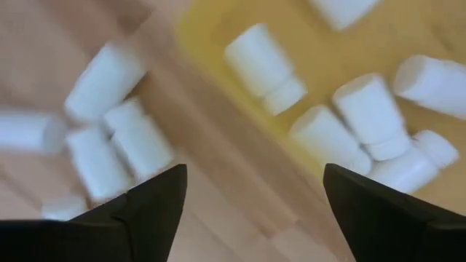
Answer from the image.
The z-distance from the camera to the cap seen at <285, 95> is 19.5 cm.
The vector from the bottle seen at <319, 132> to the cap seen at <285, 95> has a length of 4.2 cm.
Measured end to end, the cap seen at <285, 95> is approximately 3.8 cm.
